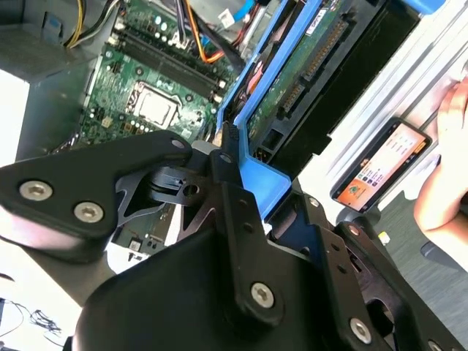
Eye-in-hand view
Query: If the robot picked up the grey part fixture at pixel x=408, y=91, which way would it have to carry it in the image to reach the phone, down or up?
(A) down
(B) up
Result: A
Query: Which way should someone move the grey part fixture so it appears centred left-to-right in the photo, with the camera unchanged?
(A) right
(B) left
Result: B
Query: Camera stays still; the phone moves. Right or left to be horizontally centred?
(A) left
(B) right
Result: A
